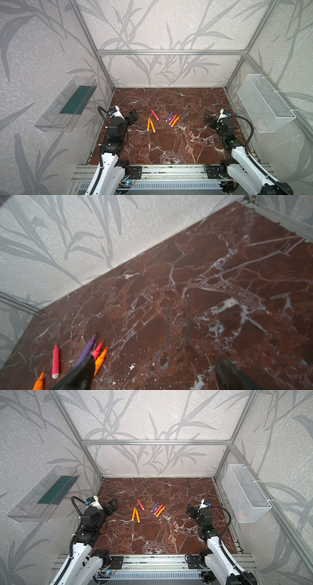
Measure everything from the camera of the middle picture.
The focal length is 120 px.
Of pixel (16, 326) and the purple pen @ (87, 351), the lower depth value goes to the purple pen @ (87, 351).
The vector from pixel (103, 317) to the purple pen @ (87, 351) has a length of 97 mm.
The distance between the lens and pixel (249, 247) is 288 mm.
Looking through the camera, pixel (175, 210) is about 450 mm away.
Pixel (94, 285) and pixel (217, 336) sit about 513 mm from each other.
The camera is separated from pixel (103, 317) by 389 mm.
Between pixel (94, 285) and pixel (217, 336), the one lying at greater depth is pixel (94, 285).
